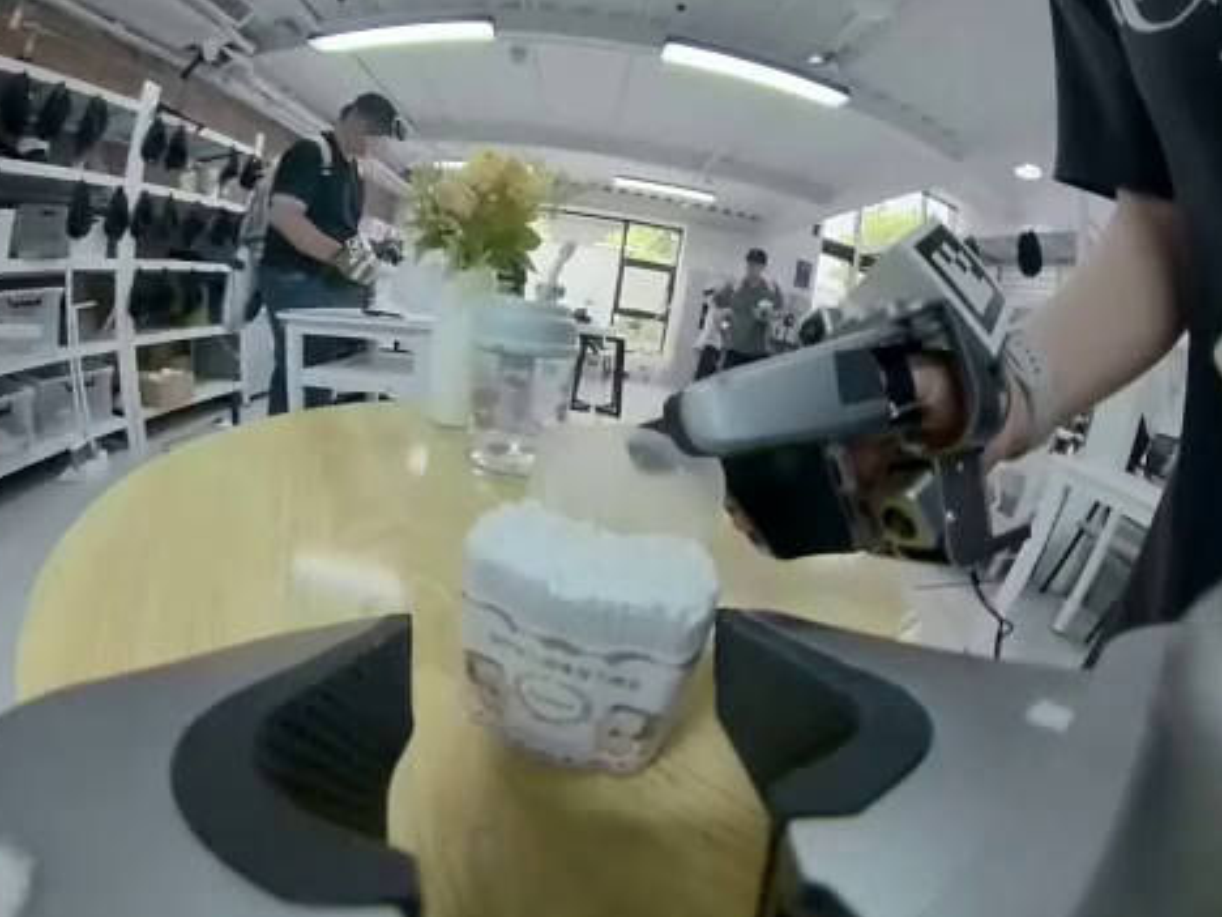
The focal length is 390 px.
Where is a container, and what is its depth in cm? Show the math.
Location: (520, 338)
Edges: (470, 384), (567, 389)
Size in the image = √((567 - 470)² + (389 - 384)²) = 97 px
Actual size ≈ 8.4 cm
Distance = focal length × actual size / size in the image = 390 × 8.4 / 97 = 33.8 cm
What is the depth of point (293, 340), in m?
1.207
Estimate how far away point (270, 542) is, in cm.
19.0
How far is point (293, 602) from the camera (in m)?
0.155
